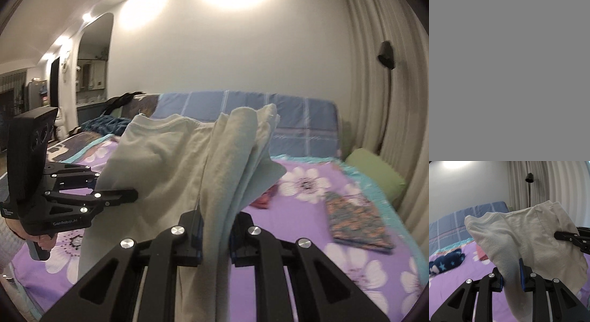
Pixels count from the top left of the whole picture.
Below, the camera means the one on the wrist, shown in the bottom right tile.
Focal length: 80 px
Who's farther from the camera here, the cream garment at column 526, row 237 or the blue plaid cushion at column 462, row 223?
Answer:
The blue plaid cushion
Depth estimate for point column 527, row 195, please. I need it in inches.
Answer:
47.0 inches
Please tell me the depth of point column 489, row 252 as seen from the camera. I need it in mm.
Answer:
97 millimeters
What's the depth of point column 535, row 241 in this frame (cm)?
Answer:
15.3 centimeters
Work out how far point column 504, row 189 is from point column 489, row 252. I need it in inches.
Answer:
66.9 inches
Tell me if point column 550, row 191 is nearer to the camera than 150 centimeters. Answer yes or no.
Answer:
Yes
